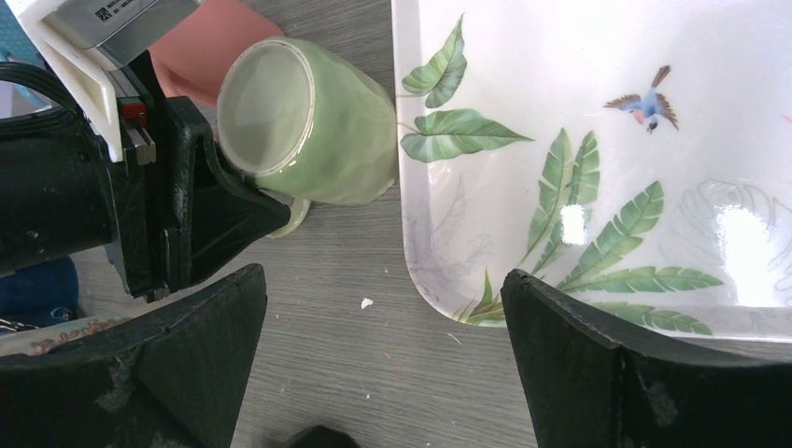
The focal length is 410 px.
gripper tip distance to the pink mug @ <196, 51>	0.211 m
